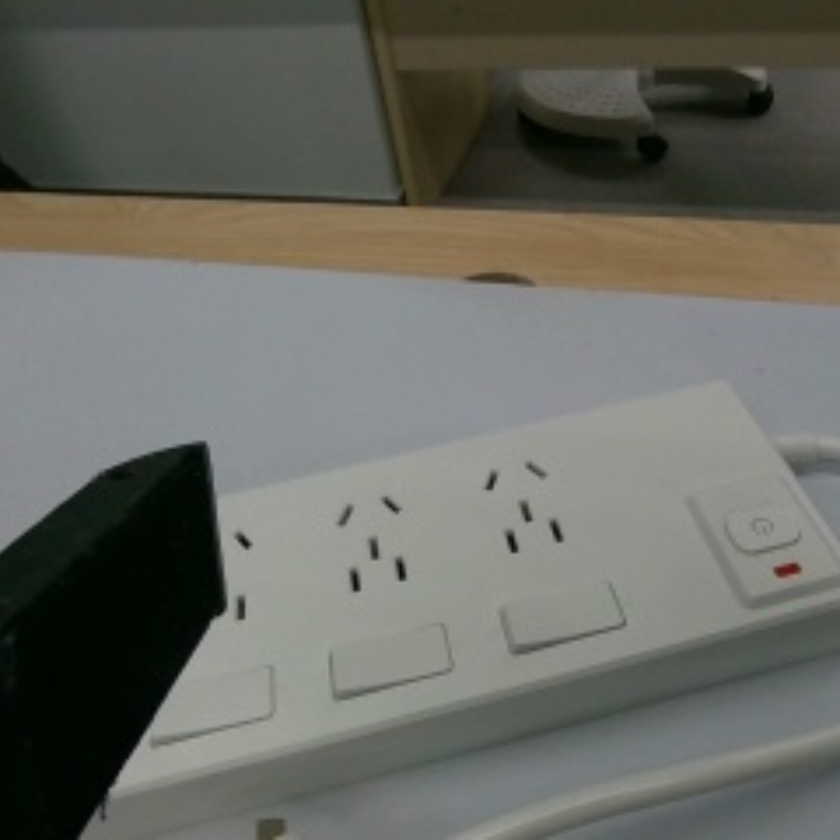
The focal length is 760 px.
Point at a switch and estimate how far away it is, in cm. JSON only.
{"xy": [383, 663], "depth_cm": 18.6}
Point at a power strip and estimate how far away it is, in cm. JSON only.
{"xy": [502, 586], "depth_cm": 19.9}
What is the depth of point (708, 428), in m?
0.232
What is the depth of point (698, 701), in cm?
19.6
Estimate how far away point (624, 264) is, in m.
0.379
